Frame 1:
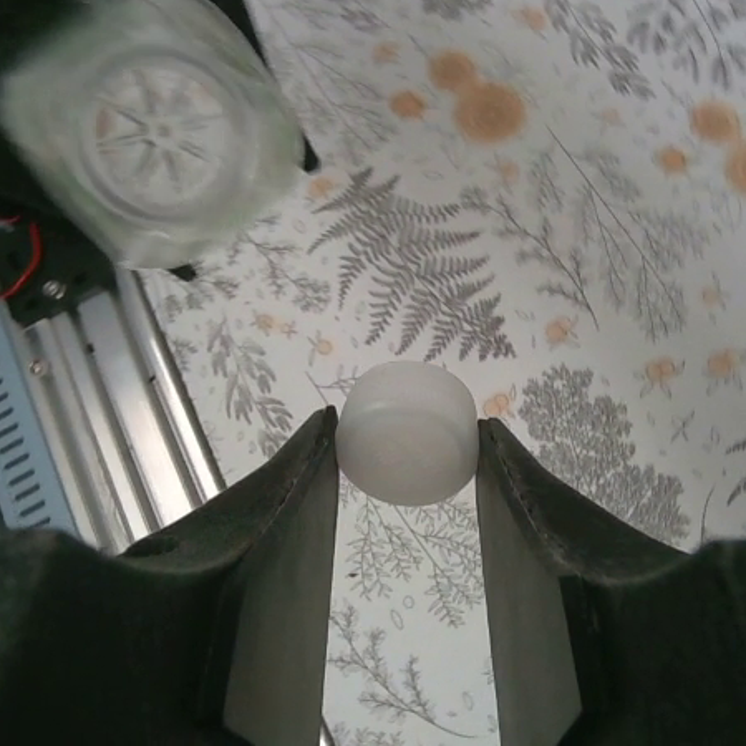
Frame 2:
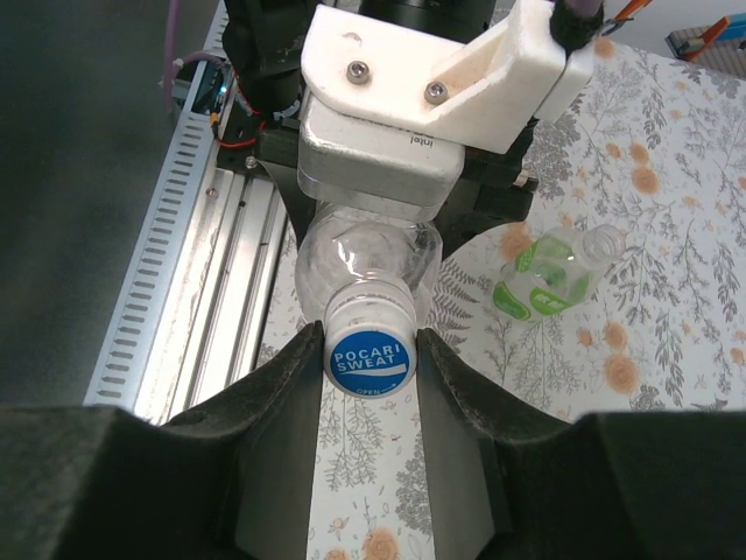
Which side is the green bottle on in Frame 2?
right

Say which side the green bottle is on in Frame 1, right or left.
left

